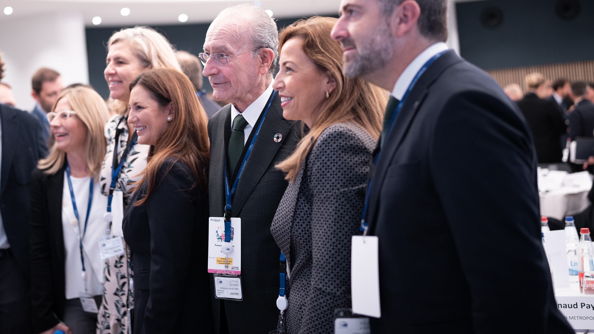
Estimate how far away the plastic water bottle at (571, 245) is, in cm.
268.0
